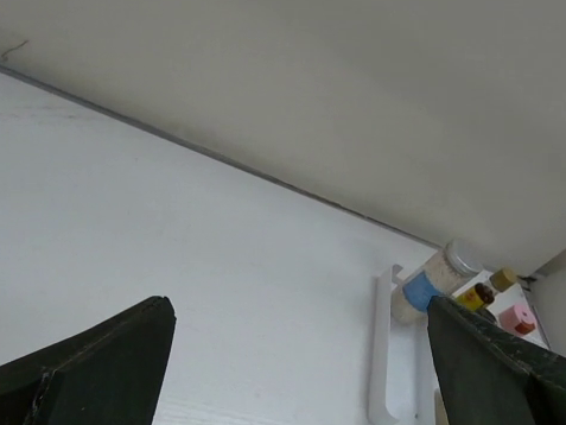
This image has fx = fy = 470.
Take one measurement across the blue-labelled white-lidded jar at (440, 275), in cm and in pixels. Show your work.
Actual size ≈ 15.2 cm
Opposite edges: (392, 312), (474, 249)
Size in pixels = √((474 − 392)² + (312 − 249)²) = 103 px
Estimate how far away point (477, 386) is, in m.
0.10
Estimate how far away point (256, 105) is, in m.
0.67
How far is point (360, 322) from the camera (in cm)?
66.5
